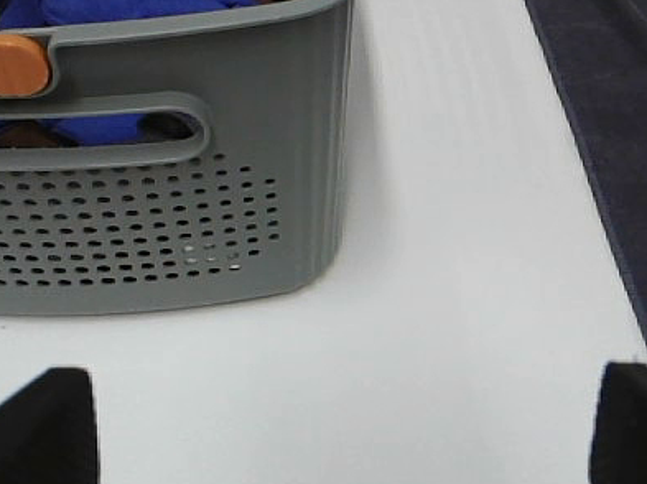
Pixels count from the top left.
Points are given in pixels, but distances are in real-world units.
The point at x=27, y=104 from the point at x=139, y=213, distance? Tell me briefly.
8 cm

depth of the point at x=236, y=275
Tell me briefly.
Around 41 cm.

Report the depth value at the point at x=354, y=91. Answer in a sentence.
The depth is 55 cm.

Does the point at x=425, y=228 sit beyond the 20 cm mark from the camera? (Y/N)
Y

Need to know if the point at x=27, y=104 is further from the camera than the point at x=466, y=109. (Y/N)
N

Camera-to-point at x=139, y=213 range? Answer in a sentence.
I'd say 36 cm.

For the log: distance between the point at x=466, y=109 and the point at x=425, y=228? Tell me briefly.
Straight line: 11 cm.

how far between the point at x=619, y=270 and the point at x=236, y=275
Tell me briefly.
About 21 cm, straight-line.

